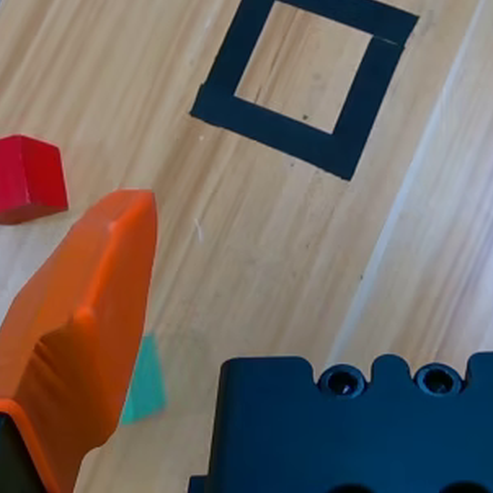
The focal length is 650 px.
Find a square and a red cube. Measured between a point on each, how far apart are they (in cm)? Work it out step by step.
Square: at (335, 151), depth ≈ 36.0 cm
Red cube: at (12, 183), depth ≈ 34.8 cm
Gap in the image plane ≈ 17.7 cm
Depth gap = 36.0 - 34.8 = 1.2 cm
Straight-line distance = √(gap in the image plane² + depth gap²) = √(17.7² + 1.2²) = 17.7 cm
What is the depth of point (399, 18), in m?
0.365
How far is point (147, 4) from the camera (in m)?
0.395
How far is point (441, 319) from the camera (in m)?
0.336
